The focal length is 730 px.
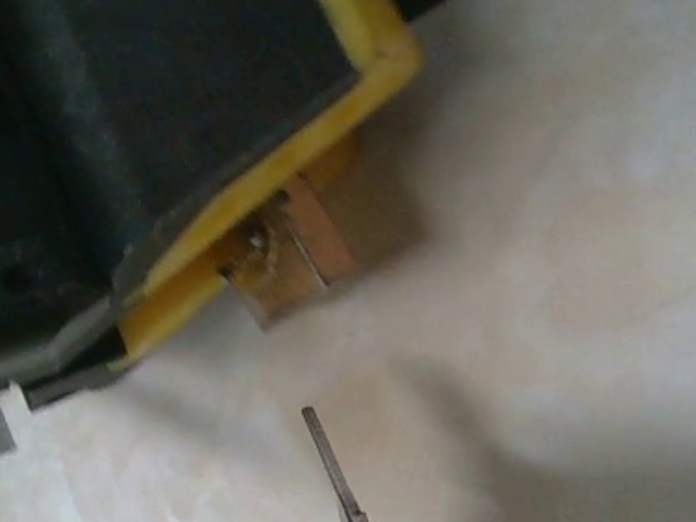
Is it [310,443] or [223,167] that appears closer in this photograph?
[223,167]

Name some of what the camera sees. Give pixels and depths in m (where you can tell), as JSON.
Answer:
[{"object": "padlock", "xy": [287, 252], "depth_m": 0.108}, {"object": "key", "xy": [335, 472]}]

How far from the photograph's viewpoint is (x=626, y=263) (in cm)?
10.0

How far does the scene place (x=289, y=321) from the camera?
0.15 meters

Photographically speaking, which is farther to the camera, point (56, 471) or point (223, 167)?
point (56, 471)

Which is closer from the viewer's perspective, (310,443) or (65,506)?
(310,443)

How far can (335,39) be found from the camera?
0.09m

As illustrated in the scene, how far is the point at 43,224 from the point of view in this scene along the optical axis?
76mm

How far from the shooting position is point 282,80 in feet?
0.28

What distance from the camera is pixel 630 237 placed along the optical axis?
101mm

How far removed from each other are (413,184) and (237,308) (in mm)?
51

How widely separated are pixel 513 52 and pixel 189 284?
68mm

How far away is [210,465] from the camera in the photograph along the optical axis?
0.495 ft

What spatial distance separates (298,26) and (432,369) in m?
0.06

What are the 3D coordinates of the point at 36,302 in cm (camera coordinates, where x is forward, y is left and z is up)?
(7.1, 3.0, -0.4)

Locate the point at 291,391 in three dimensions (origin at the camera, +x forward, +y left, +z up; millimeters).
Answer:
(140, 11, -25)

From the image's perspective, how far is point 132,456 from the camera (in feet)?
0.57

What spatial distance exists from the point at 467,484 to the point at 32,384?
0.07 metres
